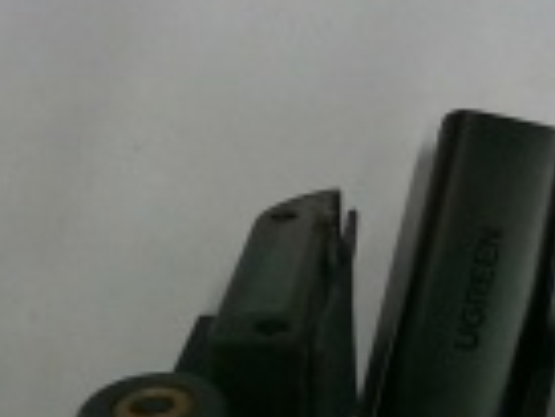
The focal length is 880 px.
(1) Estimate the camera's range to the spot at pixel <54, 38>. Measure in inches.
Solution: 5.3in
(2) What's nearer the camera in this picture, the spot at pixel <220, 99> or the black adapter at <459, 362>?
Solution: the black adapter at <459, 362>
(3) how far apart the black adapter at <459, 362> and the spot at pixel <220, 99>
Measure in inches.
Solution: 2.1in
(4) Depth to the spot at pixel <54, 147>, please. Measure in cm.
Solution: 12.7cm
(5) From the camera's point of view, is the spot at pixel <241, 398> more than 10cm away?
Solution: no
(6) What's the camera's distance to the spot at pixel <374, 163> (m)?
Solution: 0.121m
